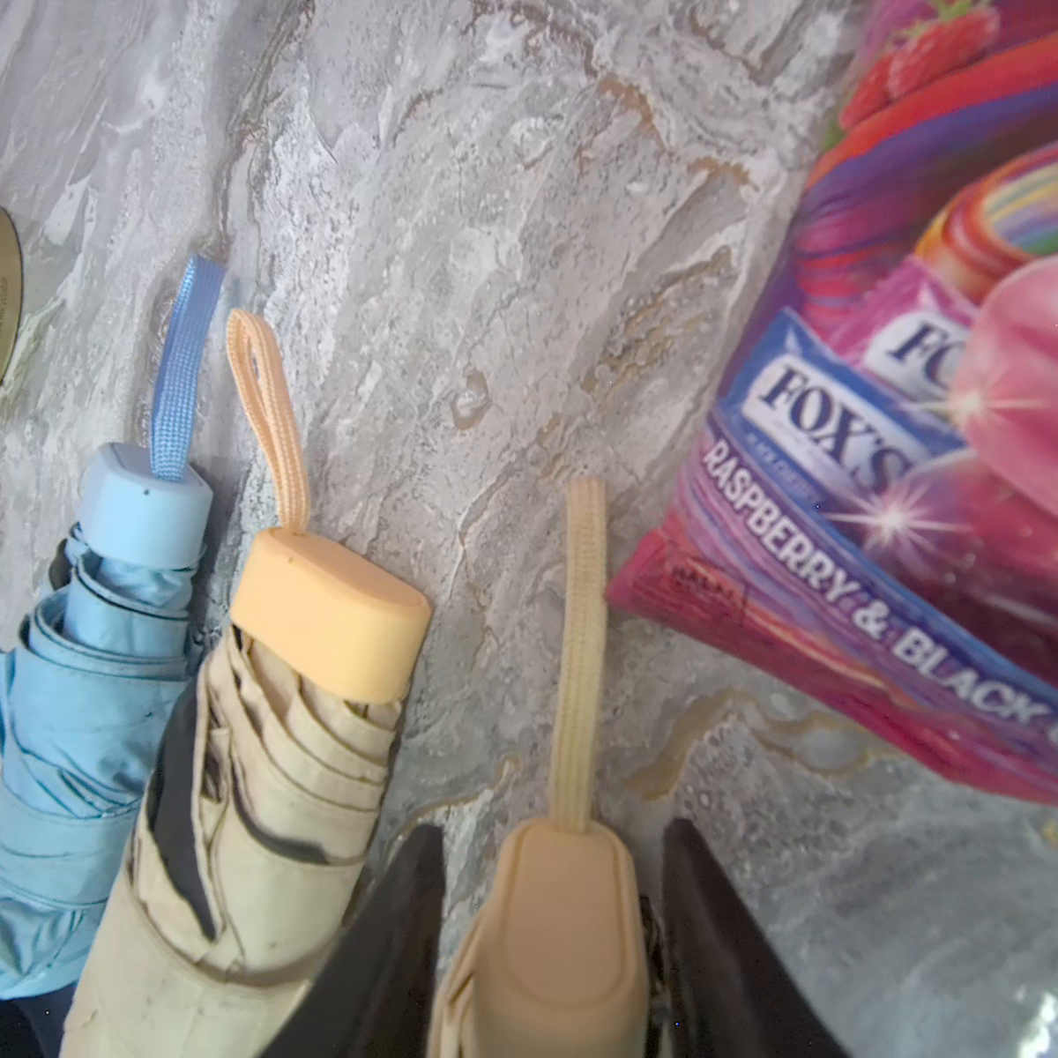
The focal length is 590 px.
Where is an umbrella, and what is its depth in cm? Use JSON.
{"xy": [246, 853], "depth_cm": 13.1}
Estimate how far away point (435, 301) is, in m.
0.16
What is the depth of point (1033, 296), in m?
0.07
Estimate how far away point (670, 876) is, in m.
0.09
